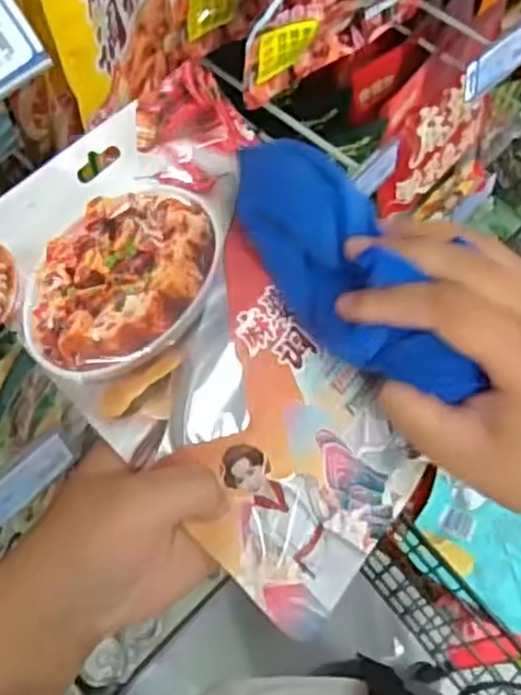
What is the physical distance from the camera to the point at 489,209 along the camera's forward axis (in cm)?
147.0

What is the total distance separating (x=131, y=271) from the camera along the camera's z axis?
0.983ft

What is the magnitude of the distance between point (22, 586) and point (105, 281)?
0.12 meters

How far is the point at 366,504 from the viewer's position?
0.33m

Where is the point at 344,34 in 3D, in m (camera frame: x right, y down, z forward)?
(0.066, -0.245, 0.586)

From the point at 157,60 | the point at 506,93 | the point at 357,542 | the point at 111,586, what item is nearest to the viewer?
the point at 111,586

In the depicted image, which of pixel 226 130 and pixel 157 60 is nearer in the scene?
pixel 226 130

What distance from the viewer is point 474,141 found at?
88.3 centimetres

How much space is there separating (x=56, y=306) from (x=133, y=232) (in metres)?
0.05

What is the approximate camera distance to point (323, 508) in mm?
317

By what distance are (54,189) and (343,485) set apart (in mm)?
168

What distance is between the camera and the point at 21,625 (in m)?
0.29

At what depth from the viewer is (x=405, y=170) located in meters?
0.81

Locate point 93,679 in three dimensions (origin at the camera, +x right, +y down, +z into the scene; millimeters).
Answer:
(-231, 455, 1067)

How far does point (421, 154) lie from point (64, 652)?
0.67 meters

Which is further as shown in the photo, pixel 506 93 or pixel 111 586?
pixel 506 93

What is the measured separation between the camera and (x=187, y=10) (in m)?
0.55

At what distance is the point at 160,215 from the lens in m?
0.31

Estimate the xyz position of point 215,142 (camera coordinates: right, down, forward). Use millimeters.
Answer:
(-20, -92, 334)

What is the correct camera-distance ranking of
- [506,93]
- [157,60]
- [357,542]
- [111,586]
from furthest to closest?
[506,93] > [157,60] > [357,542] > [111,586]

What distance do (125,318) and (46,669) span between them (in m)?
0.14

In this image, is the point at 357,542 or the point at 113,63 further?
the point at 113,63

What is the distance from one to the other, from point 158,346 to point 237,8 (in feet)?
1.23
